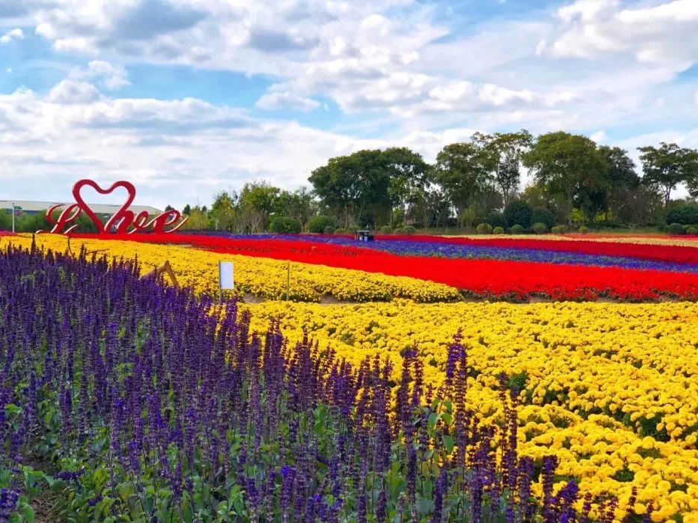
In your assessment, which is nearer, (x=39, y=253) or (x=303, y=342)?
(x=303, y=342)

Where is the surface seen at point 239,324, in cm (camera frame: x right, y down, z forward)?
(-87, 50, 627)

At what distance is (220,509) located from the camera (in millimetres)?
3458

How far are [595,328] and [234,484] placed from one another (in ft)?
19.4

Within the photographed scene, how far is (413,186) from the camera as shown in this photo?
61.8 m

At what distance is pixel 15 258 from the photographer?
10.1m

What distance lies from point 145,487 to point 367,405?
3.97 ft

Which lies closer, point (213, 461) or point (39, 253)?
point (213, 461)

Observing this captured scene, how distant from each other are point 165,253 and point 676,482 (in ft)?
53.4

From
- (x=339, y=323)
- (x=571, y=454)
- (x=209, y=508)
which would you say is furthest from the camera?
(x=339, y=323)

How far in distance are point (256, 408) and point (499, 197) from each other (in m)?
59.1

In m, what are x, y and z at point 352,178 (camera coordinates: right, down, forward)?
(0.29, -6.49, 62.07)

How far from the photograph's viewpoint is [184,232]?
39741mm

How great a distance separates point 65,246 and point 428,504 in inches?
775

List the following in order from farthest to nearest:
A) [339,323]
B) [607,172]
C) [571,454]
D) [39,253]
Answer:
[607,172] > [39,253] > [339,323] > [571,454]

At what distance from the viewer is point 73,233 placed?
103 feet

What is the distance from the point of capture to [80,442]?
4469 mm

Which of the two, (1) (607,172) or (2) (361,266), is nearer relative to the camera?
(2) (361,266)

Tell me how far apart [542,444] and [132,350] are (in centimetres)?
284

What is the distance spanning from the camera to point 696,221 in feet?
157

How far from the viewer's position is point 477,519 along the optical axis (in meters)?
2.85

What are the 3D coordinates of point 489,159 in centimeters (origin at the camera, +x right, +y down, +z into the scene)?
(1049, -767, 5945)

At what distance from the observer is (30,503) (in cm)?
388
